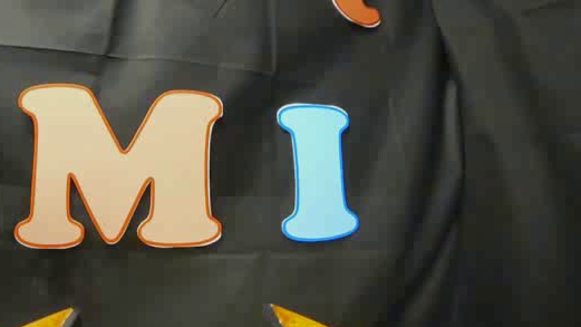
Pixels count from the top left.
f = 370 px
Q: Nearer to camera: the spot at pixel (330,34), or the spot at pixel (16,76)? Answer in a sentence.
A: In the depth comparison of the spot at pixel (330,34) and the spot at pixel (16,76), the closer one is the spot at pixel (16,76).
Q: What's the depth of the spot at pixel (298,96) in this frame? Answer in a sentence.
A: In this image, the depth of the spot at pixel (298,96) is roughly 78.0 cm.
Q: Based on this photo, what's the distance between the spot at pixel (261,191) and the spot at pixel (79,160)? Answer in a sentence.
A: The Euclidean distance from the spot at pixel (261,191) to the spot at pixel (79,160) measures 34.9 cm.
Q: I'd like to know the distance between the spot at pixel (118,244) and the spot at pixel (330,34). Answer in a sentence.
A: A straight line from the spot at pixel (118,244) to the spot at pixel (330,34) would be 74.3 cm long.
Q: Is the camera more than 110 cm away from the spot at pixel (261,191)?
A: Nope.
